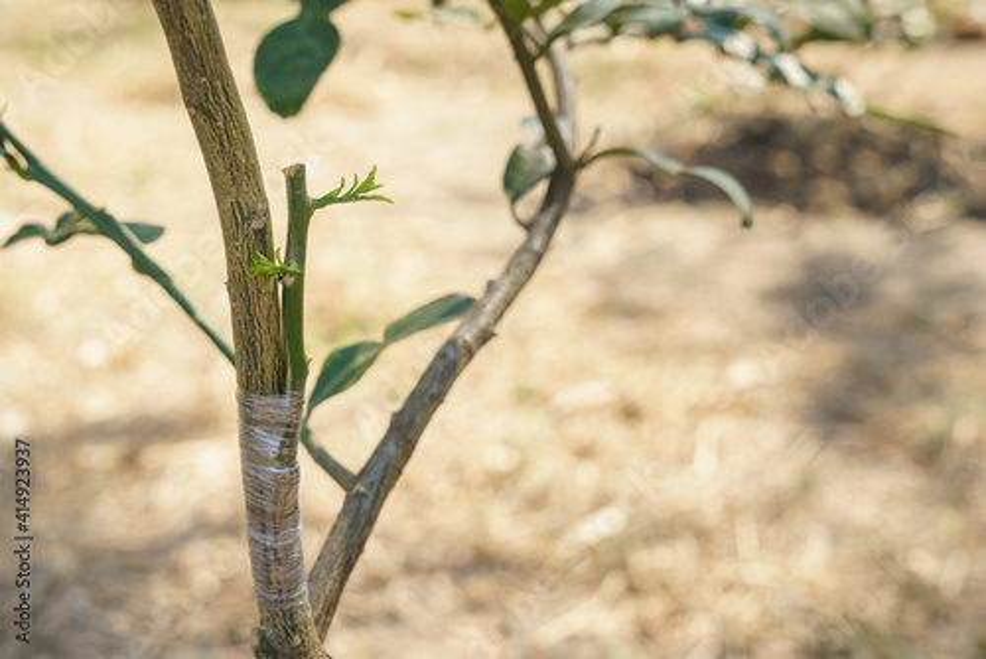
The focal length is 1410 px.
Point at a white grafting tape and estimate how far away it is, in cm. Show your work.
Pixel: (265, 494)
Edges: (267, 395), (281, 608)
Apparent span = sqrt((281 - 267)**2 + (608 - 395)**2) = 213 px
Actual span ~ 8.4 cm
Distance = focal length * actual span / apparent span = 1410 * 8.4 / 213 = 55.6 cm
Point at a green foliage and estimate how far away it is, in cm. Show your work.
Pixel: (369, 352)
Edges: (308, 401), (468, 296)
Apparent span = sqrt((468 - 308)**2 + (401 - 296)**2) = 191 px
Actual span ~ 9.1 cm
Distance = focal length * actual span / apparent span = 1410 * 9.1 / 191 = 67.2 cm
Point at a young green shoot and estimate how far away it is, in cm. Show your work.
Pixel: (353, 192)
Edges: (312, 202), (381, 184)
Apparent span = sqrt((381 - 312)**2 + (202 - 184)**2) = 71 px
Actual span ~ 2.5 cm
Distance = focal length * actual span / apparent span = 1410 * 2.5 / 71 = 49.6 cm
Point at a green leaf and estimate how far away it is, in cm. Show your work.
Pixel: (691, 172)
Edges: (598, 152), (752, 204)
Apparent span = sqrt((752 - 598)**2 + (204 - 152)**2) = 163 px
Actual span ~ 8.2 cm
Distance = focal length * actual span / apparent span = 1410 * 8.2 / 163 = 70.9 cm
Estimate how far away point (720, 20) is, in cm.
70.6
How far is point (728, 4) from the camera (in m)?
0.692
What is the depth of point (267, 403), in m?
0.540
